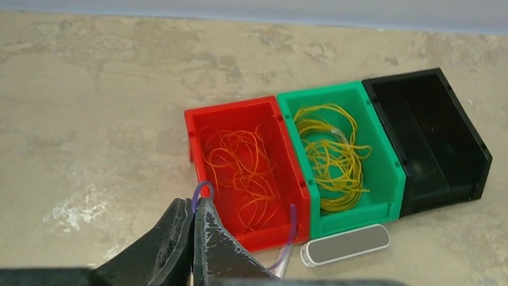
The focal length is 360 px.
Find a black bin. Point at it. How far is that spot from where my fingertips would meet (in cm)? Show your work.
Where the fingertips would meet: at (194, 206), depth ≈ 14.8 cm
Black bin: at (445, 158), depth ≈ 50.3 cm
Ahead = object depth - fingertip depth = 50.3 - 14.8 = 35.5 cm
Right of the fingertips ≈ 33.6 cm
Down from the fingertips ≈ -0.7 cm
Total distance = √(ahead² + right² + down²) = √(35.5² + 33.6² + (-0.7)²) = 48.9 cm
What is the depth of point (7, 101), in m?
0.531
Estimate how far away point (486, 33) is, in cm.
63.6
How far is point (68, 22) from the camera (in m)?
0.600
